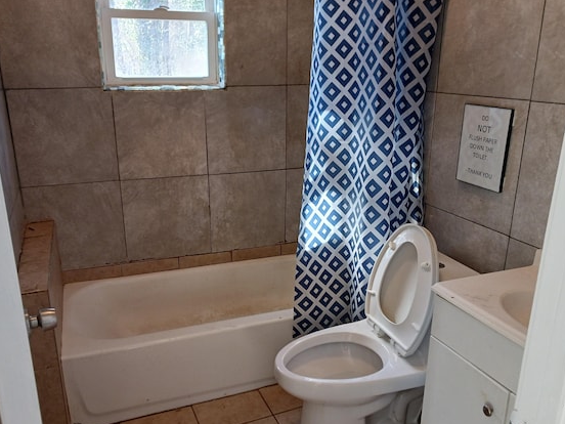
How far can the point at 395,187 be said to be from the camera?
218cm

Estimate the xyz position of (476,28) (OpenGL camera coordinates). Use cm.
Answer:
(75, 71, -199)

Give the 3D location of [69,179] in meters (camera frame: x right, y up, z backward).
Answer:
(-1.01, 0.15, -2.38)

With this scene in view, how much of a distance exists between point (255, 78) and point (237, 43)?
0.61 feet

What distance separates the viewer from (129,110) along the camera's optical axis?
2.38 m

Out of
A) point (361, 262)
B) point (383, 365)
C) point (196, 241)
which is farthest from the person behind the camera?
point (196, 241)

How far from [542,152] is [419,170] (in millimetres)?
568

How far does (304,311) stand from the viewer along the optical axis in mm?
2303

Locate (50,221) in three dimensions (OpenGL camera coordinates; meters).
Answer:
(-1.09, -0.05, -2.37)

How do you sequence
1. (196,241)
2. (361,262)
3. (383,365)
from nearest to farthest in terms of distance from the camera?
(383,365) → (361,262) → (196,241)

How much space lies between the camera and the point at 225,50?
8.07 ft

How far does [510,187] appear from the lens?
6.26ft

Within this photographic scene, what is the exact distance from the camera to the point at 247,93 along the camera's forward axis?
255 cm

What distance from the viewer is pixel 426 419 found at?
164cm

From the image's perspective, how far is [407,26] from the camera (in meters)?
2.12

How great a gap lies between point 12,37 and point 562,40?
2.10m

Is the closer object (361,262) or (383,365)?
(383,365)

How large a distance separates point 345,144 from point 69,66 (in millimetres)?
1265

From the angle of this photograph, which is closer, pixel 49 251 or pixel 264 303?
pixel 49 251

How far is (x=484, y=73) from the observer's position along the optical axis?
77.6 inches

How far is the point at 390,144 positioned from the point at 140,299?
147 centimetres

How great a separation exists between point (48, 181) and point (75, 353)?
83cm
